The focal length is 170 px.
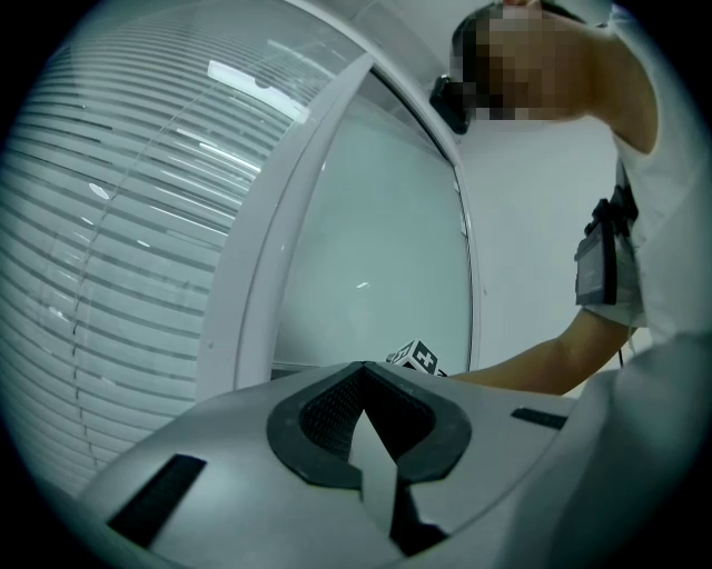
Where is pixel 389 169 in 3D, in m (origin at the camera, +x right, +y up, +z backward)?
(0.105, 0.366, -0.467)

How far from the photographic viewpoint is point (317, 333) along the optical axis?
0.268 meters

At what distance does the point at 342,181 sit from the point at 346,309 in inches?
10.82

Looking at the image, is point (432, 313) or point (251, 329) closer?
point (251, 329)

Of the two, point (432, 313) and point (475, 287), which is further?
point (475, 287)

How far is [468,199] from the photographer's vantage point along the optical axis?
98.5 centimetres

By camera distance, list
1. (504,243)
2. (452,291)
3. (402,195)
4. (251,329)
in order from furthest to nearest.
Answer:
(504,243)
(452,291)
(402,195)
(251,329)

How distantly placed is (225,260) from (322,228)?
18.5cm

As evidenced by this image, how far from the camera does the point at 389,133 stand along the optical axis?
51.3 centimetres

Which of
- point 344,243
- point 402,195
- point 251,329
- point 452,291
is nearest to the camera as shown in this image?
point 251,329

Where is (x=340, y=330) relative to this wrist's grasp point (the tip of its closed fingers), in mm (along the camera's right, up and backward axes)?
(-37, -31, -188)

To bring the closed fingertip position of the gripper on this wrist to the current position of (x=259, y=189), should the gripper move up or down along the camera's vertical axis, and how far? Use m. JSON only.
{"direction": "up", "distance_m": 0.162}

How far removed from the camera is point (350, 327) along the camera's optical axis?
0.312 meters

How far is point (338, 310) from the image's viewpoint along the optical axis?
299 mm

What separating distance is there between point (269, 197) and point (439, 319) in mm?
589

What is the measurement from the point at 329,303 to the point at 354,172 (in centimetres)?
31.6

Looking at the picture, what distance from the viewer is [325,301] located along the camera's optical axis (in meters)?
0.284

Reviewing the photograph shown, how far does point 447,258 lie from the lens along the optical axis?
650mm

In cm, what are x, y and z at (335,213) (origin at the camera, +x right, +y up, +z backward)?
(-4.2, 13.9, -31.5)

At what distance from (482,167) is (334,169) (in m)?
1.596

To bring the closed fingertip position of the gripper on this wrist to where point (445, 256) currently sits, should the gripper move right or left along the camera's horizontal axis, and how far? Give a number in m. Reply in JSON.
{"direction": "right", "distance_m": 0.357}

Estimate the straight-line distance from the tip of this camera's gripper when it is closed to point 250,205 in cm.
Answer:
19.1

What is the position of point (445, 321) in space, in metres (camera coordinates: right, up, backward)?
(0.330, -0.139, -0.575)

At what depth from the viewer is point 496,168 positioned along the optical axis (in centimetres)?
99.0

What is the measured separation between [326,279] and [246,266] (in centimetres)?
15.1

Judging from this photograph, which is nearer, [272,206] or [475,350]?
[272,206]

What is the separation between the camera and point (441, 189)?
748 millimetres
